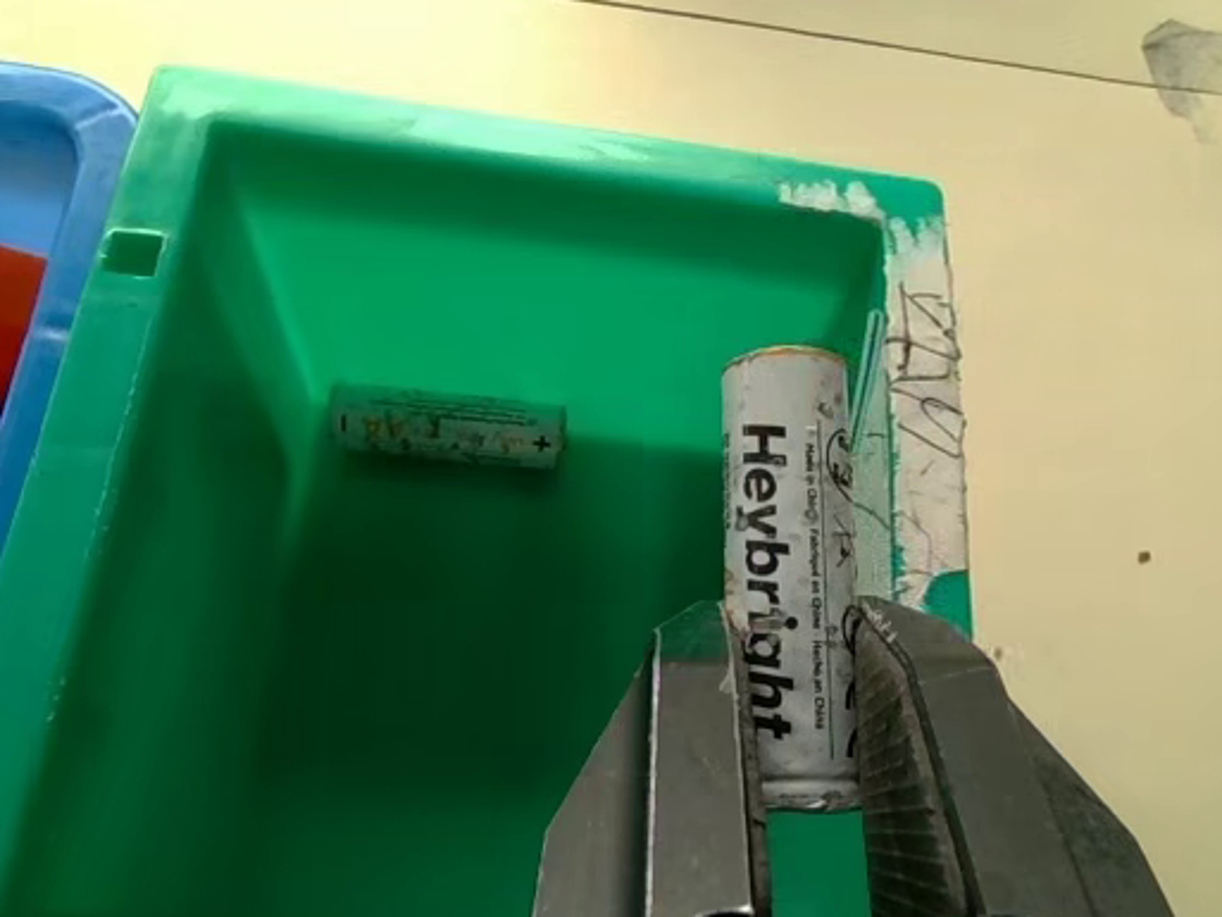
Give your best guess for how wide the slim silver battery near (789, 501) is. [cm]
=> 1.4 cm.
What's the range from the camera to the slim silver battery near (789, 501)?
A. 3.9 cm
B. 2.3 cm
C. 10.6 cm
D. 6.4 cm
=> C
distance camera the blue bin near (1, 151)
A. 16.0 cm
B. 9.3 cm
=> A
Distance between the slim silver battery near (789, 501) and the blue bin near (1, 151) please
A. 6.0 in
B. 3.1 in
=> A
